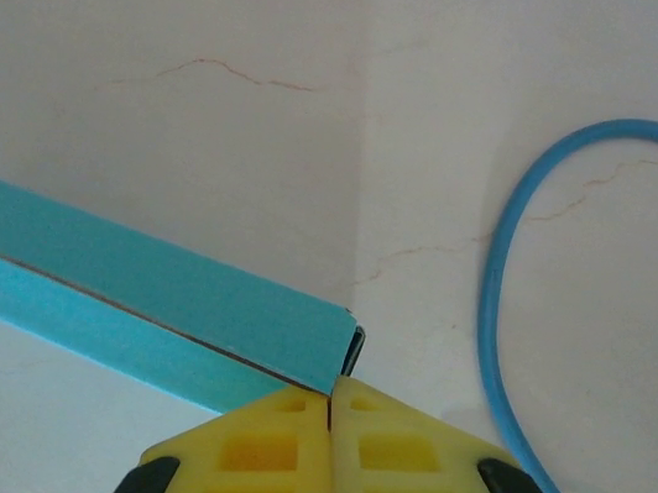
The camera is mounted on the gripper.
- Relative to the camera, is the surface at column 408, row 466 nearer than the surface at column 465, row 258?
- yes
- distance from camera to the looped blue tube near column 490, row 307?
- The camera is 8.9 inches from the looped blue tube near column 490, row 307.
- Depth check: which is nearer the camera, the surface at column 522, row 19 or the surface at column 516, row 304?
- Looks like the surface at column 516, row 304.
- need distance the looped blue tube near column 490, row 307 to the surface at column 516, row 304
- About 0.6 inches, straight-line.
